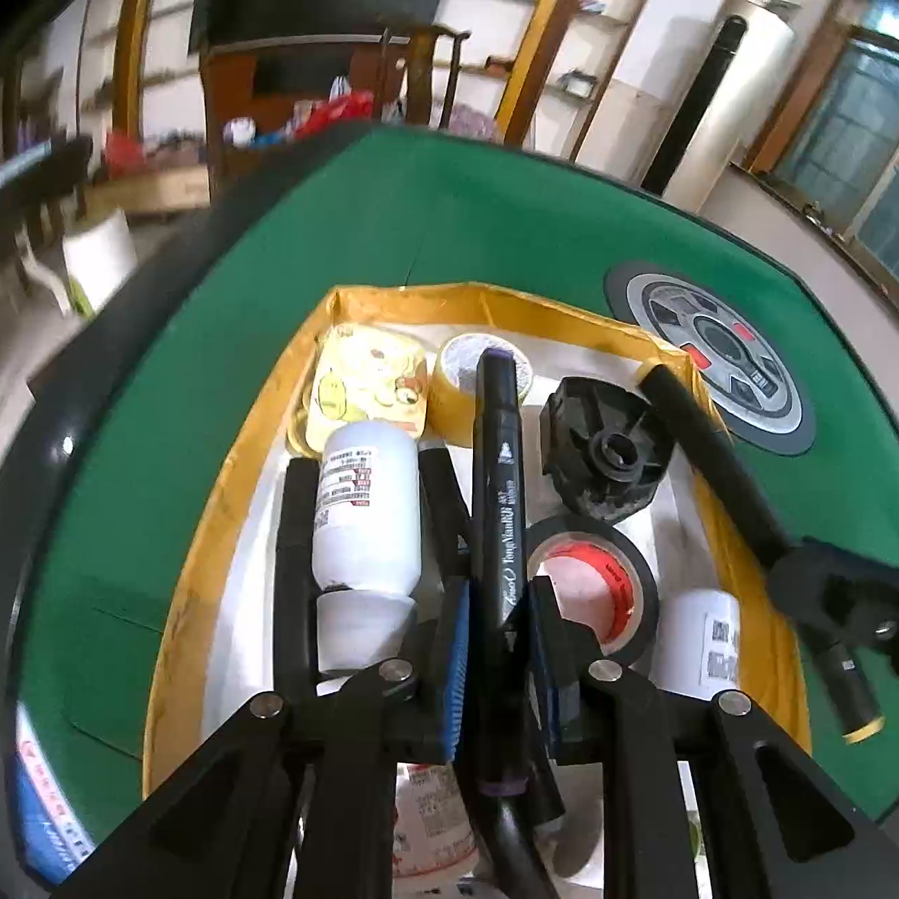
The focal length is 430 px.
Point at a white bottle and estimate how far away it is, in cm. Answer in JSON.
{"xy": [364, 512], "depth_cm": 11.1}
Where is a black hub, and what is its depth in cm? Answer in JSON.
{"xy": [603, 457], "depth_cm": 15.6}
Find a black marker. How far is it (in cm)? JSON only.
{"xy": [496, 498], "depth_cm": 12.0}
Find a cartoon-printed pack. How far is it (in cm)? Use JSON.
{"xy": [371, 381], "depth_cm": 15.0}
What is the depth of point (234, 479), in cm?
11.5
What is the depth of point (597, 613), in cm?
14.2
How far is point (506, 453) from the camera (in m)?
0.127
